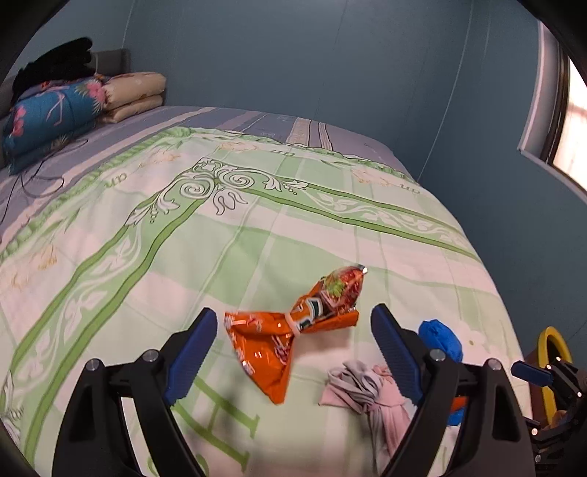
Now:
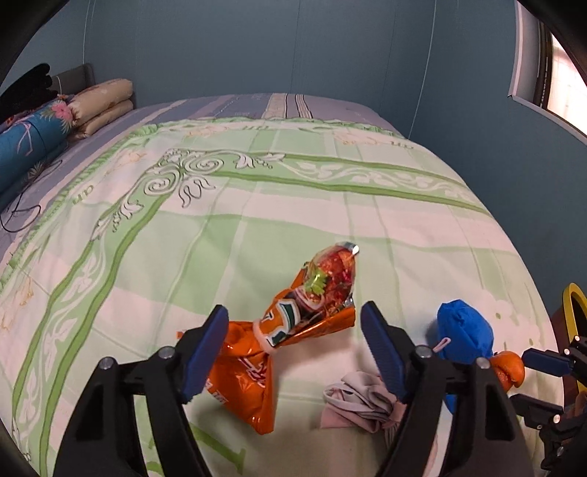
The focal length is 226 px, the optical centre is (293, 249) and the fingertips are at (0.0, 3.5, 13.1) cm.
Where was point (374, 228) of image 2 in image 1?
[376, 259]
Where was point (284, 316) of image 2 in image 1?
[311, 309]
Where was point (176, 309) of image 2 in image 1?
[210, 298]
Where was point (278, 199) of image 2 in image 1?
[300, 223]
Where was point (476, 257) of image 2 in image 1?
[458, 294]
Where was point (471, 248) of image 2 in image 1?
[456, 286]
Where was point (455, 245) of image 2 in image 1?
[442, 282]
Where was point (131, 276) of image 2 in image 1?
[167, 264]
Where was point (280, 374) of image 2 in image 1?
[294, 358]
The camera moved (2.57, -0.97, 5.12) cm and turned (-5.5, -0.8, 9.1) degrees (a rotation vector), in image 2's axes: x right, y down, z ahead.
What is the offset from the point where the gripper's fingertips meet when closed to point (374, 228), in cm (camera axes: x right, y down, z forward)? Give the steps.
Same point in image 1: (376, 259)
Lens distortion: small
Corrected for the turn = (376, 259) rotated by (5.5, 0.8, -9.1) degrees = (379, 224)
Shift in x = 379 - 374 = 5 px, too small to triangulate
Depth ~ 25.8 cm
Right of the camera ~ 9.7 cm
Down from the camera ~ -2.6 cm
Offset = (right, down, depth) - fingertips = (9.7, -2.6, 25.8) - (0.0, 3.5, 13.1) = (9.7, -6.1, 12.7) cm
Would the fingertips close on that exact spot? no
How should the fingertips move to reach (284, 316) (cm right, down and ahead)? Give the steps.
Same point in image 1: (311, 309)
Lens distortion: small
Corrected for the turn = (311, 309) rotated by (5.5, 0.8, -9.1) degrees = (321, 283)
Shift in x = 321 - 284 = 37 px
Pixels from centre = 321 - 293 = 28 px
Depth = (focal length * move right - pixels from centre * move ahead) / shift = (226 * 2.57 - 28 * 5.12) / 37 = (580.82 - 143.36) / 37 = 437.46 / 37 = 11.8 cm
Right of the camera = (x - centre x) * depth / focal length = (284 - 293) * 11.8 / 226 = -0.5 cm
Down from the camera = (y - centre y) * depth / focal length = (316 - 249) * 11.8 / 226 = 3.5 cm
Offset = (right, down, depth) - fingertips = (-0.5, 3.5, 11.8) - (0.0, 3.5, 13.1) = (-0.5, 0.0, -1.3) cm
Would the fingertips close on that exact spot? yes
